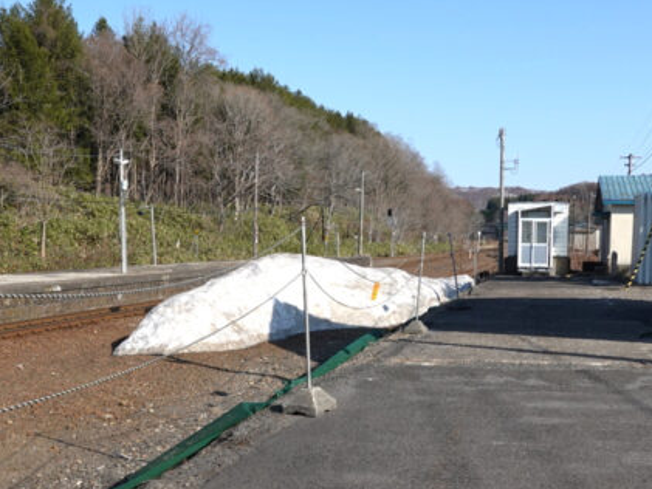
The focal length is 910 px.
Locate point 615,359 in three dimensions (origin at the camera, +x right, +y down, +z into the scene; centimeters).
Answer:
(422, 170, 1333)

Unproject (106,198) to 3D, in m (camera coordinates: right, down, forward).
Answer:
(-12.60, -2.57, 51.69)

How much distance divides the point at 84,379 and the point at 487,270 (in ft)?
122

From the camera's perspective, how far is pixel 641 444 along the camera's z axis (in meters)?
8.04

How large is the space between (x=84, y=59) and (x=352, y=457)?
55.8 metres

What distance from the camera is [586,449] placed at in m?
7.86

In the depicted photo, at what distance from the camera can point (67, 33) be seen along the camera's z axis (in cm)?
5979

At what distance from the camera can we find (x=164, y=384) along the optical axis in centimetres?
1324

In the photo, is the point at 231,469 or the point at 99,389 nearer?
the point at 231,469

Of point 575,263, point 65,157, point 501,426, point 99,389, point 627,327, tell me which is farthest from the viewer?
point 65,157

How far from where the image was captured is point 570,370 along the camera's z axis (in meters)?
12.3

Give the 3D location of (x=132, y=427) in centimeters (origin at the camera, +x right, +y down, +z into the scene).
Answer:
(-227, 215, 1041)

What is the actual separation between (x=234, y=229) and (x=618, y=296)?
1367 inches

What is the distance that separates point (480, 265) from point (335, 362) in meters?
45.1

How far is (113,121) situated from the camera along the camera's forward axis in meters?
60.3

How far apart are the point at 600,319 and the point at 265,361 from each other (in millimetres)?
7772

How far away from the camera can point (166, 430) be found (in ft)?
33.6

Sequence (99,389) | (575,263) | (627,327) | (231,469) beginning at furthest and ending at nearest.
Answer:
(575,263) → (627,327) → (99,389) → (231,469)

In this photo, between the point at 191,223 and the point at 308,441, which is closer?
the point at 308,441

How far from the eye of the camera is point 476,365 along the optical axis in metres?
12.7

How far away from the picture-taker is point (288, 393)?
984 cm

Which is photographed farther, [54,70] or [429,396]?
[54,70]

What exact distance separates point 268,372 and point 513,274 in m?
26.7
